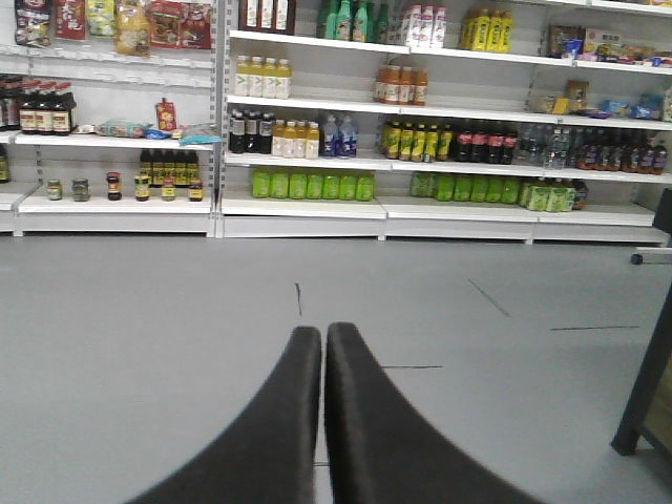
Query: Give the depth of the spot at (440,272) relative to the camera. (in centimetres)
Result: 247.5 centimetres
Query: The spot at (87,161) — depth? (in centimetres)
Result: 276.1 centimetres
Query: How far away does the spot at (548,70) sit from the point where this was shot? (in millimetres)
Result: 3023 millimetres
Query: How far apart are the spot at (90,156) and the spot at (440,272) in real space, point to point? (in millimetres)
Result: 1897 millimetres
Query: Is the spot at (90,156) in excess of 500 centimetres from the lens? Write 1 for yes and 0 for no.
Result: 0
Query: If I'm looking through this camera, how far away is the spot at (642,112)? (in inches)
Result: 121.2 inches
